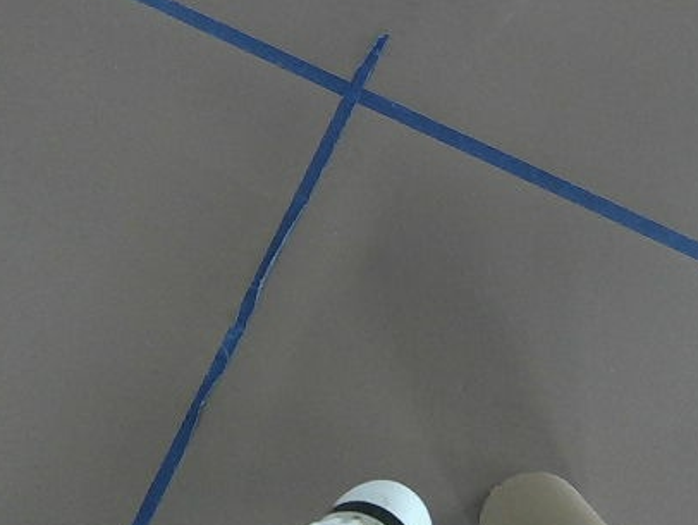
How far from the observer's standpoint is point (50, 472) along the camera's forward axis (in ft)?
1.648

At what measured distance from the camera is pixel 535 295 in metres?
0.453

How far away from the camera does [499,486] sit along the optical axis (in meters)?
0.449

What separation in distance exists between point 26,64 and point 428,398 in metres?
0.330

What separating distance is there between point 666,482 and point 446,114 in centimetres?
23.7

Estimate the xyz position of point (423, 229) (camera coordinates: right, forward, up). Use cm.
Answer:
(4.3, 46.4, 1.8)

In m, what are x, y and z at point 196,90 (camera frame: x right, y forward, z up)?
(-0.092, 0.494, 0.104)

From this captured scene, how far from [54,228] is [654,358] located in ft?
1.184

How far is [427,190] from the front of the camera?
1.523 feet

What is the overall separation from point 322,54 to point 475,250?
0.146 m

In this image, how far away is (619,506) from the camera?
0.446 meters

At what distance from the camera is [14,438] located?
50.8 cm

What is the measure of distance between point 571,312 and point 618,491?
102 millimetres

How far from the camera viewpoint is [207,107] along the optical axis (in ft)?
1.613

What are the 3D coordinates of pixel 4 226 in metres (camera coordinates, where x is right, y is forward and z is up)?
(-0.216, 0.504, 0.023)

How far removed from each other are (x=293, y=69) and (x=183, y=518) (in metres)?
0.278

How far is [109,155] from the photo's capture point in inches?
19.52

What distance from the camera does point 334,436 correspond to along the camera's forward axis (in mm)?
469
